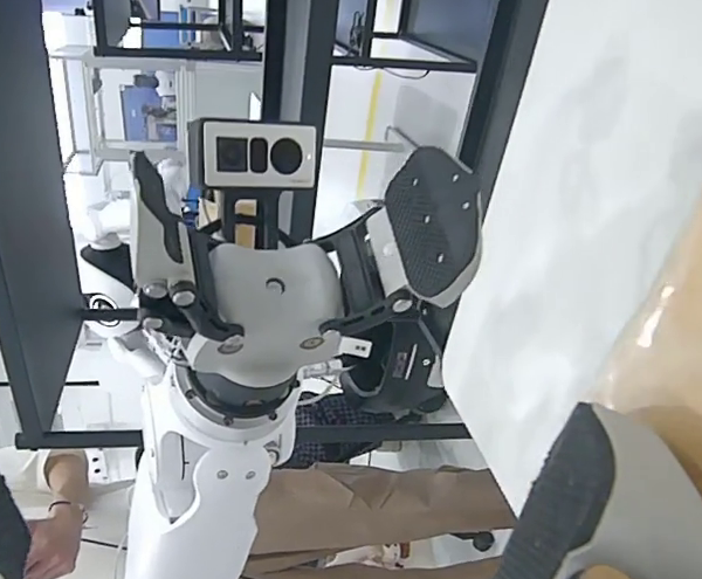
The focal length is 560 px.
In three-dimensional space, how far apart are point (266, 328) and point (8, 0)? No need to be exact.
22 in

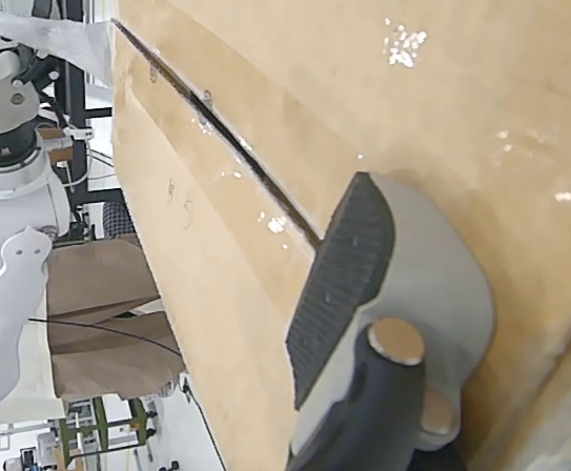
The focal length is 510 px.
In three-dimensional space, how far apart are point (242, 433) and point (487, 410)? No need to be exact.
5 in

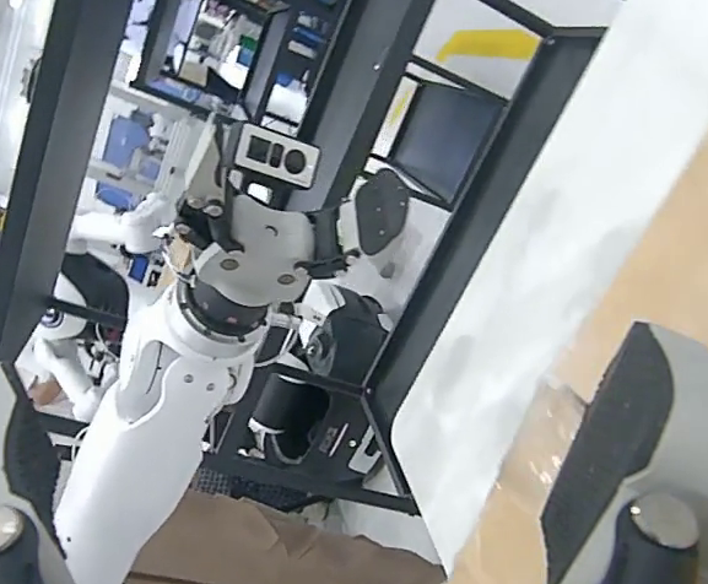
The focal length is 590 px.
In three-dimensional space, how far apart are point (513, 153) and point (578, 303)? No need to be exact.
22 in

